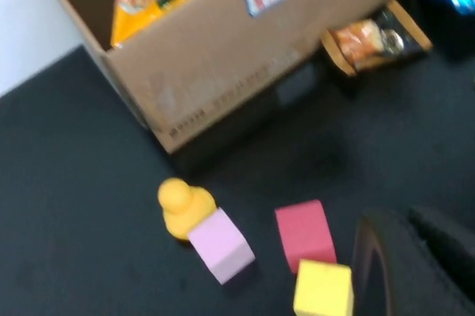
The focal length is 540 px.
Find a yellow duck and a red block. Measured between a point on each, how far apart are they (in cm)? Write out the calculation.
Yellow duck: at (185, 207), depth ≈ 45.2 cm
Red block: at (305, 234), depth ≈ 40.7 cm
Offset across the image ≈ 9.1 cm
Depth offset = 45.2 - 40.7 = 4.5 cm
Distance = sqrt(offset across the image^2 + depth offset^2) = sqrt(9.1^2 + 4.5^2) = 10.2 cm
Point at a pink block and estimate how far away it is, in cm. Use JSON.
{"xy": [220, 245], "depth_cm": 41.6}
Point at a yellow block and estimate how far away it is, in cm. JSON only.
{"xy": [323, 290], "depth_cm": 39.6}
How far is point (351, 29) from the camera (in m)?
0.513
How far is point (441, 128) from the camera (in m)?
0.456
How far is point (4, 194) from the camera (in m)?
0.555
